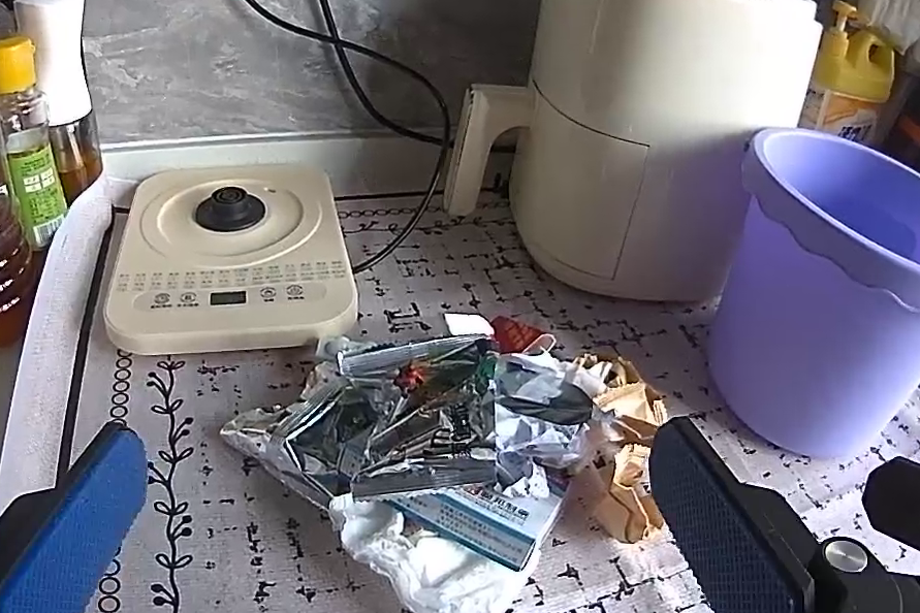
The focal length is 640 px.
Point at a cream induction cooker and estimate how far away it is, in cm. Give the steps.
Position in the image: (231, 261)
Edge pixels: (115, 265), (345, 251)
Size in pixels = sqrt((345 - 115)^2 + (265 - 251)^2) = 230 px
True size ≈ 17.0 cm
Distance from the camera = focal length * true size / size in pixels = 640 * 17.0 / 230 = 47.3 cm
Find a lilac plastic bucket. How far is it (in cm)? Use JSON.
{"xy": [862, 265], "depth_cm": 25.6}
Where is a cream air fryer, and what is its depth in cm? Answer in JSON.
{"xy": [662, 56], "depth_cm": 36.7}
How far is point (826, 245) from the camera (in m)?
0.27
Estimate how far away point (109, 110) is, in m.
0.53
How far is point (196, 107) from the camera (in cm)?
54.4
